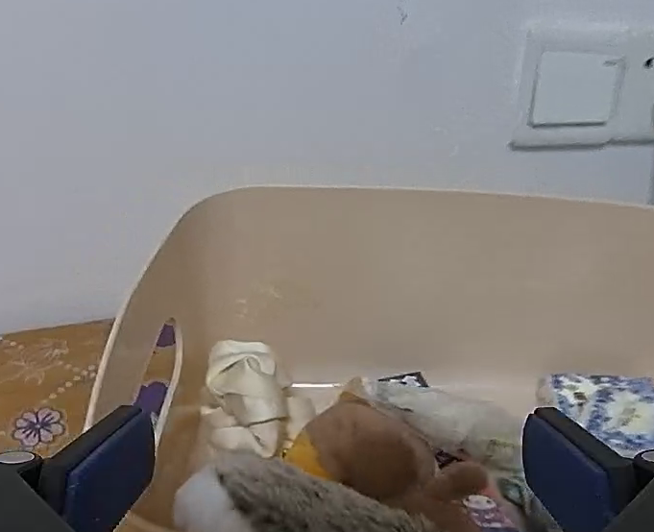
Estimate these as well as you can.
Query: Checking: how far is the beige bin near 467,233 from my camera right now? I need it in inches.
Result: Depth: 13.4 inches.
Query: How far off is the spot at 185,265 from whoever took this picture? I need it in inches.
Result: Roughly 12.1 inches.
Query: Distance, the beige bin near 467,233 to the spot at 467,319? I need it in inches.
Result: Around 1.9 inches, point to point.
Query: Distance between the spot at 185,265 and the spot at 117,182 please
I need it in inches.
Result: I get 4.6 inches.
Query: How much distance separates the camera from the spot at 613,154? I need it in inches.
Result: About 19.8 inches.
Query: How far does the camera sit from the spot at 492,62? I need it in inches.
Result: The depth is 17.1 inches.
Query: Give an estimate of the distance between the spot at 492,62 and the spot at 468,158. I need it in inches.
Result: Roughly 2.6 inches in a straight line.
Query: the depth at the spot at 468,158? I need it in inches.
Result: 18.4 inches or so.
